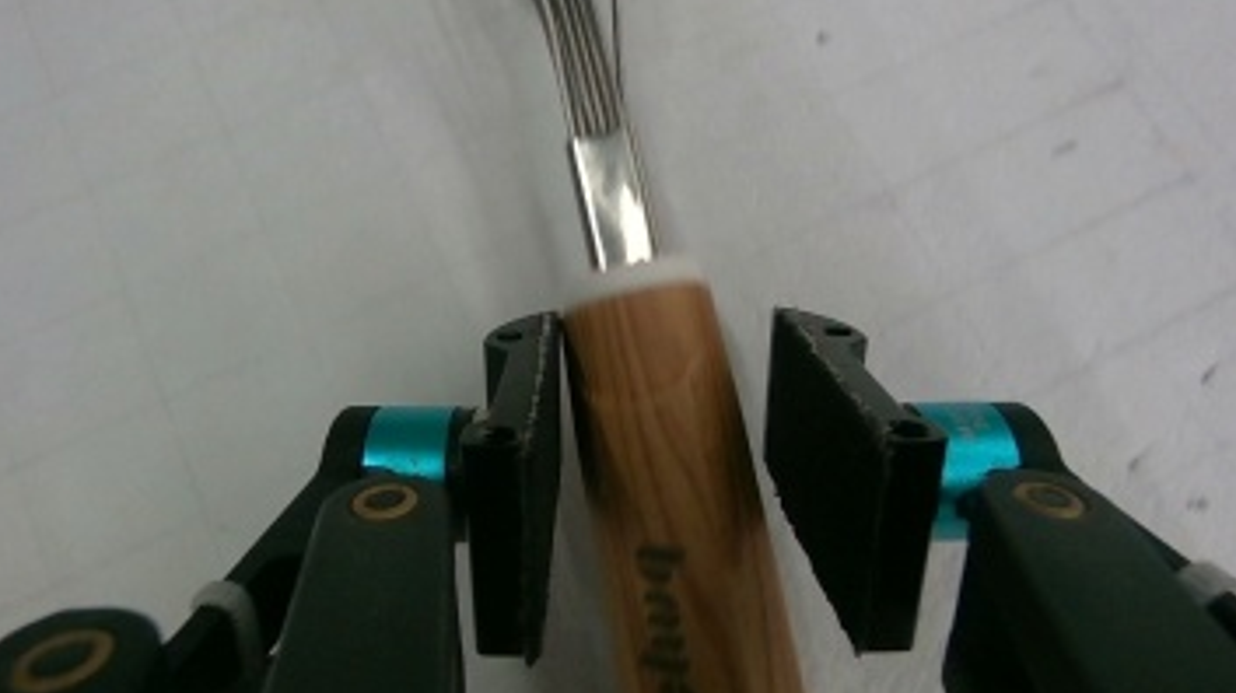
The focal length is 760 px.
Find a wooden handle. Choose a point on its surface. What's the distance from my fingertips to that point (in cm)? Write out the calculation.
Where the fingertips would meet: pixel (647, 390), depth ~ 11.2 cm
Wooden handle: pixel (709, 670), depth ~ 8.0 cm
Ahead = object depth - fingertip depth = 8.0 - 11.2 = -3.2 cm
Right of the fingertips ~ 0.4 cm
Down from the fingertips ~ 2.8 cm
Distance = sqrt(ahead**2 + right**2 + down**2) = sqrt((-3.2)**2 + 0.4**2 + 2.8**2) = 4.3 cm
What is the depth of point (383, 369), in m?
0.117
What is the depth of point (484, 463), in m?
0.066
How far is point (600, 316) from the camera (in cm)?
9.1
